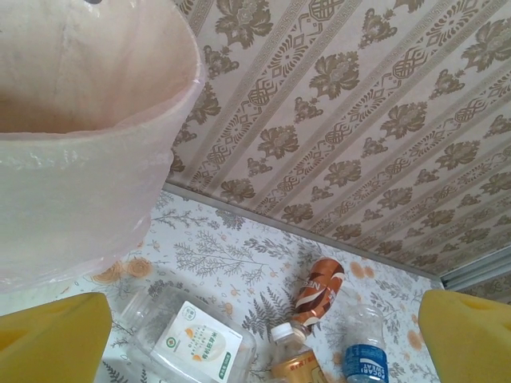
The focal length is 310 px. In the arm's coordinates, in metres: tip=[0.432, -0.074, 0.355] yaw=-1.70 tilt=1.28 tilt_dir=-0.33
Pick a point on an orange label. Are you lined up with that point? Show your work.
Orange label: at (302, 369)
Spot straight below the gripper: below the picture
Error right in the picture ≈ 0.233 m
Error up in the picture ≈ 0.072 m
Picture right, in the arm's axes = (cos(yaw), sin(yaw)) = (cos(-1.70), sin(-1.70)) = (-0.129, -0.992)
Picture up, in the arm's axes = (-sin(yaw), cos(yaw)) = (0.992, -0.129)
Move = error right × picture right + error up × picture up = 0.233 × (-0.129, -0.992) + 0.072 × (0.992, -0.129) = (0.041, -0.240) m
New position = tip + move = (0.432, -0.074) + (0.041, -0.240) = (0.473, -0.314) m
Length of the move = √(0.041² + (-0.240)²) = 0.243 m
Lined up (within 0.02 m)? 0.243 ≥ 0.02, so no
